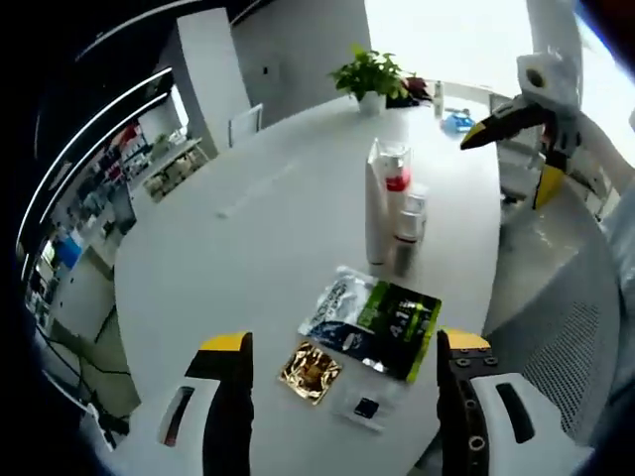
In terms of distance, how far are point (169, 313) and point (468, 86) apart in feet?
8.605

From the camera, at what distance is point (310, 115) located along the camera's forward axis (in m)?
1.066

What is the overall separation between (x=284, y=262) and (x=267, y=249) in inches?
2.03

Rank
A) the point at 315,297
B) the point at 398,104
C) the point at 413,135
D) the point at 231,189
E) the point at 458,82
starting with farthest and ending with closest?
the point at 458,82 > the point at 398,104 > the point at 413,135 > the point at 231,189 > the point at 315,297

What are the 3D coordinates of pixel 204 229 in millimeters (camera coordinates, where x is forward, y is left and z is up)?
(453, 337, 37)

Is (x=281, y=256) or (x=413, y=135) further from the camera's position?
(x=413, y=135)

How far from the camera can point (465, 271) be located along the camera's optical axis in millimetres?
272

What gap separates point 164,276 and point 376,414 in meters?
0.510

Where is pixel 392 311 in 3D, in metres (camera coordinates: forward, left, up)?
(0.252, -0.069, -0.086)

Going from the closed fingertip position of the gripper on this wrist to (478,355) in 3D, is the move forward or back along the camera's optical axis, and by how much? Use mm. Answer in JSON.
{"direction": "back", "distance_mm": 52}

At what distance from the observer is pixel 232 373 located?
0.067m

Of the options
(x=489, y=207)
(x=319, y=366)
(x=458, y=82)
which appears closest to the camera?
(x=319, y=366)

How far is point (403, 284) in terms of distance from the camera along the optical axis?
0.917ft

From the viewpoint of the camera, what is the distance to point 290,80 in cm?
213.9

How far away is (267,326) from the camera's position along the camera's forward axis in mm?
268

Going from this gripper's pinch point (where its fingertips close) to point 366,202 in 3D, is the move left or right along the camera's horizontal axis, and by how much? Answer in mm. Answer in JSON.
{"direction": "right", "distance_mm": 29}

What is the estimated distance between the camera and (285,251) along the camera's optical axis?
35.8cm

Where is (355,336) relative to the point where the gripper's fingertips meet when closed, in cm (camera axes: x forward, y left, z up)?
(11.5, -2.4, -6.2)

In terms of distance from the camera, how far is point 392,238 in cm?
23.8

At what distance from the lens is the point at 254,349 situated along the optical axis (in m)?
0.245

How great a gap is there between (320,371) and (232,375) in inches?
7.19

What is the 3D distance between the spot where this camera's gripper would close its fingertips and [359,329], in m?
0.135

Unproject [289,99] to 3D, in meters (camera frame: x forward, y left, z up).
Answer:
(2.384, 0.688, 2.024)

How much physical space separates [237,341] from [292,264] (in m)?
0.249

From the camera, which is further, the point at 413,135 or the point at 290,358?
the point at 413,135

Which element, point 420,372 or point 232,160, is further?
point 232,160

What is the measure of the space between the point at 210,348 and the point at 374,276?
9.63 inches
